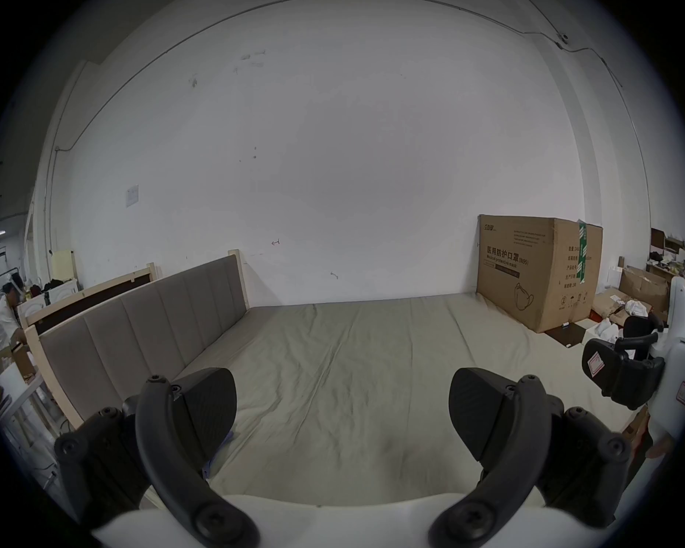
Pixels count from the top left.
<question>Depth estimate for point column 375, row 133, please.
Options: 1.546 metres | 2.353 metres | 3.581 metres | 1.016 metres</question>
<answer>1.016 metres</answer>
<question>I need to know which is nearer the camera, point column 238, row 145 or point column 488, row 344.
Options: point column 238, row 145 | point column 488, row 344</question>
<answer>point column 488, row 344</answer>
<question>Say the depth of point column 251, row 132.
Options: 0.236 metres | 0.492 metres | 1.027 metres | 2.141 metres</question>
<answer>1.027 metres</answer>
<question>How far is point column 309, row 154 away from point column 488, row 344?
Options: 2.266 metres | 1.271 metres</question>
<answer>1.271 metres</answer>
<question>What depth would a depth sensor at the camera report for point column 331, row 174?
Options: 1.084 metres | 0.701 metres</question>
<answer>1.084 metres</answer>
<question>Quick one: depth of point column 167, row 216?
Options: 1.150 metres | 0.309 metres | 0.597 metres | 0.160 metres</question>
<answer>1.150 metres</answer>
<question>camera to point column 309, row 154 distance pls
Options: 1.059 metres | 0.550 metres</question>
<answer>1.059 metres</answer>
